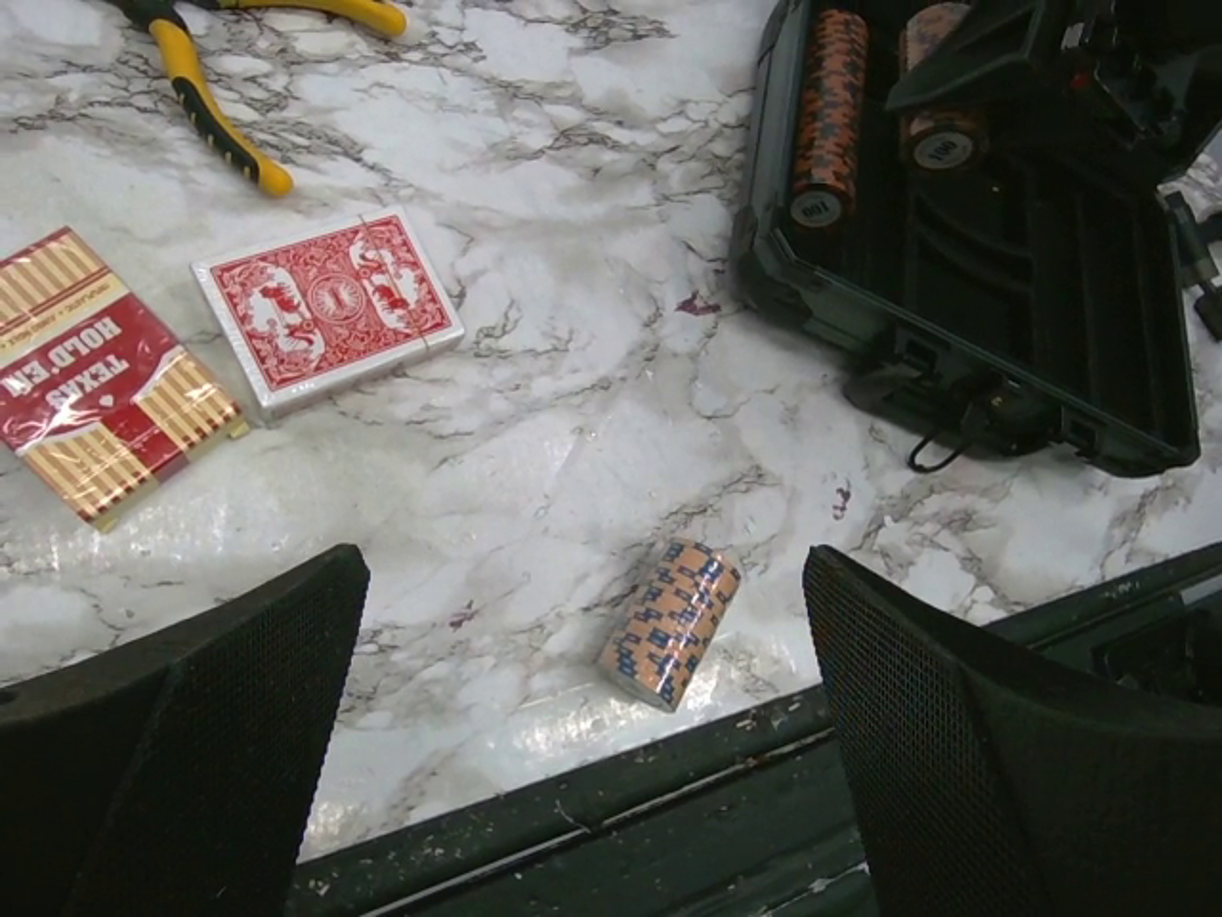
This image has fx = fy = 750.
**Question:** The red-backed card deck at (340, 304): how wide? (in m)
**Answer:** 0.087

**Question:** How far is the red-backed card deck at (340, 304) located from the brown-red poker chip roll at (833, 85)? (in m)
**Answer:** 0.291

